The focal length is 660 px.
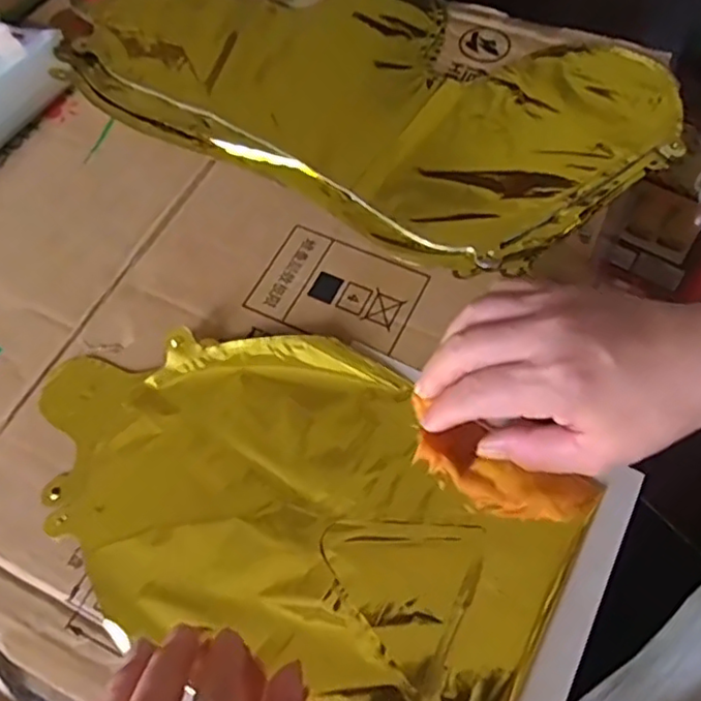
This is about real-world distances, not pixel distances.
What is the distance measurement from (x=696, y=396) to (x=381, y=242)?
7.75 inches

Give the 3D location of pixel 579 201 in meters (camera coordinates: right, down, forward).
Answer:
(0.144, -0.094, 0.410)

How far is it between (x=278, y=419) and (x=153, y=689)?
0.140 meters

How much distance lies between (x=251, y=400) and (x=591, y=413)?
171 millimetres

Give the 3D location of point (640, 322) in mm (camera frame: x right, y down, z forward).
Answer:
(127, -12, 287)

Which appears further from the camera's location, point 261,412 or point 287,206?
point 287,206

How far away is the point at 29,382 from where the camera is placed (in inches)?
14.57

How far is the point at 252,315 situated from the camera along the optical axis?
38.2 centimetres

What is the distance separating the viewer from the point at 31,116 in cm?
47.0

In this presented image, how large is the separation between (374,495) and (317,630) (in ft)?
0.216

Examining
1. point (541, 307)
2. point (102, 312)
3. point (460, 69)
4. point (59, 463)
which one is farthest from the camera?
point (460, 69)

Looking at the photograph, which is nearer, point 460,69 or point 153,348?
point 153,348

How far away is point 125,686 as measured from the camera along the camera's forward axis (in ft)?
0.840

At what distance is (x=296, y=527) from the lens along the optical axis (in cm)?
31.8

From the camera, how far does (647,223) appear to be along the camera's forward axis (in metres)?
0.811

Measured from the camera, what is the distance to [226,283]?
0.392m

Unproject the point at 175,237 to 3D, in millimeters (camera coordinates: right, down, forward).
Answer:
(-108, -70, 411)

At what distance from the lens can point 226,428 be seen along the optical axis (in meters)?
0.348

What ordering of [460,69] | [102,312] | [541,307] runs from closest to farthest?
[541,307] → [102,312] → [460,69]

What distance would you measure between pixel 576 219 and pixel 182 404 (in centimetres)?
25.7

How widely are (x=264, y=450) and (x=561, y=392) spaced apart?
152mm

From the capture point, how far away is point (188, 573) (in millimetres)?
305

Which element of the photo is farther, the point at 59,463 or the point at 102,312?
the point at 102,312
